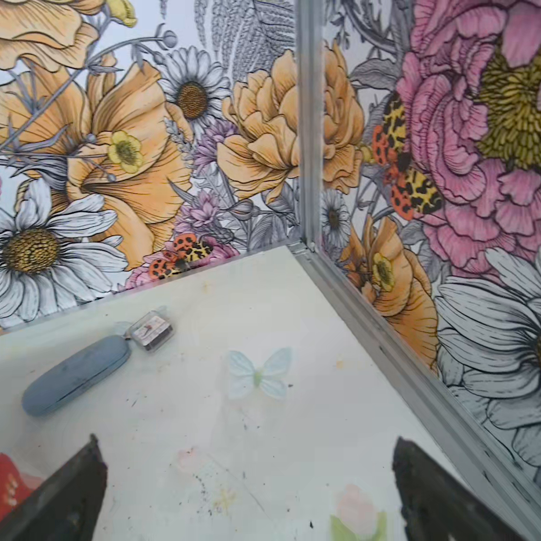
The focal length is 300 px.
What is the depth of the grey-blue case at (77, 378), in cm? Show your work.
Real span ≈ 5.7 cm
Edge pixels: (65, 360), (85, 390)
Span in pixels = √((85 − 65)² + (390 − 360)²) = 36 px
Depth = focal length × real span ÷ span in pixels = 300 × 5.7 ÷ 36 = 47.5 cm
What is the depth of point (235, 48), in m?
0.502
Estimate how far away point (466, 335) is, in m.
0.389
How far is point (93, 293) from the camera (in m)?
0.667
